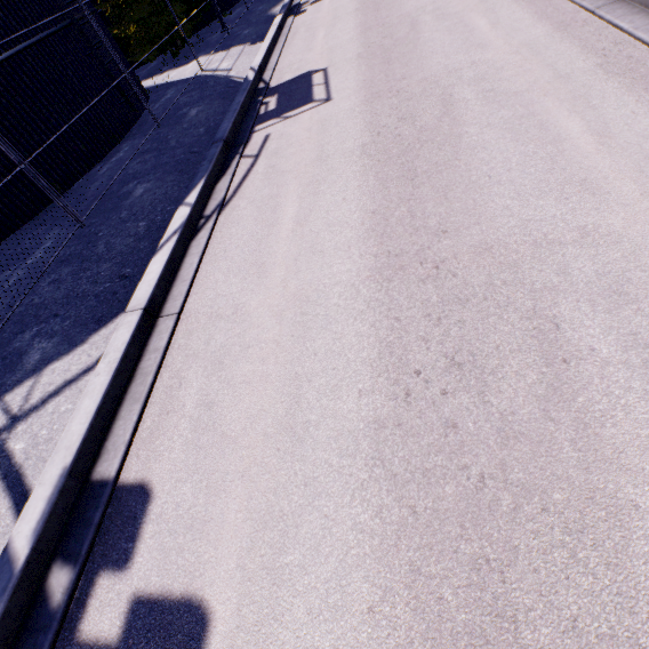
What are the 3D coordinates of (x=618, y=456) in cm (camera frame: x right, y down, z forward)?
(186, 84, 235)

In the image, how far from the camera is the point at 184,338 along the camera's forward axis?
458cm

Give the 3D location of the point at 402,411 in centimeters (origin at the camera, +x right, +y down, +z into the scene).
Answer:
(64, 72, 301)

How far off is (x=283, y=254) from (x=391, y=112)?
3.69m

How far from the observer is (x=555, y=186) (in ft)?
13.4

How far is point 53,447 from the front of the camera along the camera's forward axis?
4.39 meters

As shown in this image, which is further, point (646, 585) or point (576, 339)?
point (576, 339)

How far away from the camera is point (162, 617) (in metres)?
2.59

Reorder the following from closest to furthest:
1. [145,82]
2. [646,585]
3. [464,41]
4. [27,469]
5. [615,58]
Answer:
[646,585] < [27,469] < [615,58] < [464,41] < [145,82]

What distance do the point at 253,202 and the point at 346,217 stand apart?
207cm

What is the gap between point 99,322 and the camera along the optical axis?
5.75 metres

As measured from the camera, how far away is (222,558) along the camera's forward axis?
2.72 meters

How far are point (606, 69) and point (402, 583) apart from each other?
675 centimetres

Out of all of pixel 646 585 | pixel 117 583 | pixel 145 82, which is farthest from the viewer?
pixel 145 82

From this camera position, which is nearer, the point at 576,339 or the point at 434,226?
the point at 576,339

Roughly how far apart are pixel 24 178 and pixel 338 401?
1146cm

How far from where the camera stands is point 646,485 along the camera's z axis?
7.27 feet

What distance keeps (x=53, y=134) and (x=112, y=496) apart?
11.3 metres

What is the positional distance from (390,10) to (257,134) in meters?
6.47

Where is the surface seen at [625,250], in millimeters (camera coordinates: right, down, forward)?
(2612, -635, 3292)

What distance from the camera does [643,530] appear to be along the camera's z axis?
2.09 m

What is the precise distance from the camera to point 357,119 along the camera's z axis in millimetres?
6996

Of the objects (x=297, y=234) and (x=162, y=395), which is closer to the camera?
(x=162, y=395)
